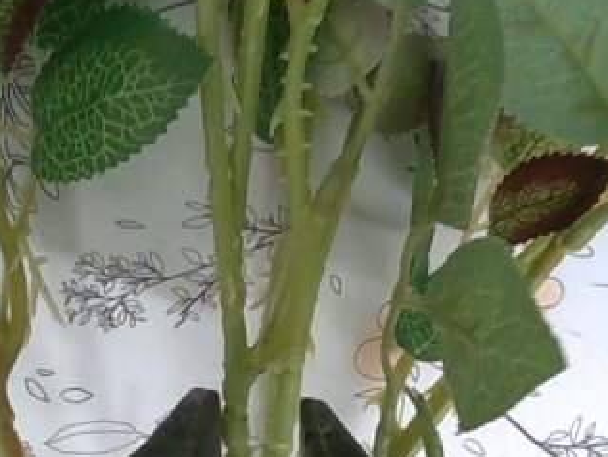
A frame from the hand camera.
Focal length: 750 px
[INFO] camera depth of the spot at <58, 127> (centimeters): 13.0
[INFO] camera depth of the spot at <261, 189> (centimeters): 16.2
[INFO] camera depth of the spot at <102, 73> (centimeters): 12.7
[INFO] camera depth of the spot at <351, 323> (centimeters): 17.3
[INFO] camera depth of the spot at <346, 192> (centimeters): 15.0
